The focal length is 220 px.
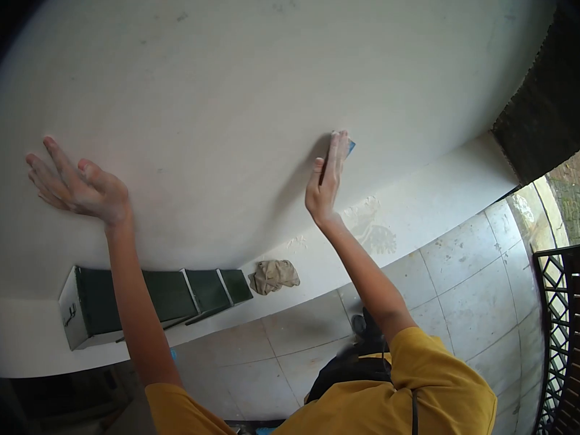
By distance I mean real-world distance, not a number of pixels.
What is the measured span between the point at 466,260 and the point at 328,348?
1.108 meters

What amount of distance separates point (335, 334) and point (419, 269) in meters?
0.686

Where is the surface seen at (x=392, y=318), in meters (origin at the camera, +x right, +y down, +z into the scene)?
(0.176, 0.174, 0.329)

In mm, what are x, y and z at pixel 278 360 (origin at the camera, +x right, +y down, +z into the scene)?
(-97, 1034, 1379)

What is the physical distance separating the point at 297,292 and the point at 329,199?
1.941 ft

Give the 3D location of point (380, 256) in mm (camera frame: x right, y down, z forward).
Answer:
(351, 151, 810)

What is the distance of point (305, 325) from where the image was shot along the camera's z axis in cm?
135.7

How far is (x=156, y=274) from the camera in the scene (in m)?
0.668

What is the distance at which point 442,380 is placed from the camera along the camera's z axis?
0.500 ft

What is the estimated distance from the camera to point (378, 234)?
0.828 meters

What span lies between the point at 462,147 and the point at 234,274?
3.896ft

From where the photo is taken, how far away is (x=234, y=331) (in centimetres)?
155.0

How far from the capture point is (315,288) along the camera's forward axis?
2.866ft

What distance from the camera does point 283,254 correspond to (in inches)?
36.37

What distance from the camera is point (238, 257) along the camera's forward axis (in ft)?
2.754

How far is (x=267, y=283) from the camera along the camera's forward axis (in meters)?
0.909

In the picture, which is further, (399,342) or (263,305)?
(263,305)

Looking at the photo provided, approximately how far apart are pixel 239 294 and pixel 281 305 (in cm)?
20.2

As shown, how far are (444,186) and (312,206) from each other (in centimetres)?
68.7
